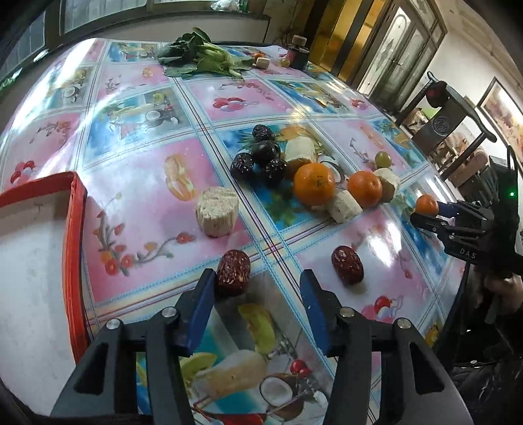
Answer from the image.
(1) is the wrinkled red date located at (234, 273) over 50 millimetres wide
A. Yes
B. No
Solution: B
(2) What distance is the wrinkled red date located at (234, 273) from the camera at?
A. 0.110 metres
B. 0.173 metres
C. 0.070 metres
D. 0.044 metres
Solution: A
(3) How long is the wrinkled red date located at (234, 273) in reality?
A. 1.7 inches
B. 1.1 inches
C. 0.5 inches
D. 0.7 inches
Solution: B
